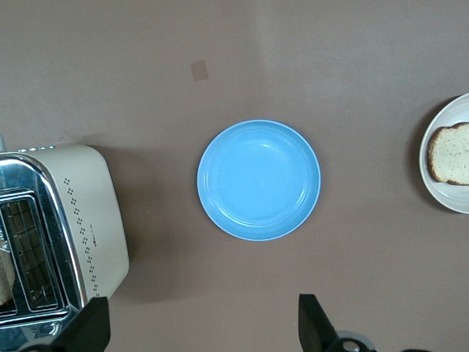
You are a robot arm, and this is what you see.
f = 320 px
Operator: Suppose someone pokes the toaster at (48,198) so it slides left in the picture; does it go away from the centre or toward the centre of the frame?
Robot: Away from the centre.
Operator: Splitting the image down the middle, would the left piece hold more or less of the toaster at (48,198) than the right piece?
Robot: More.
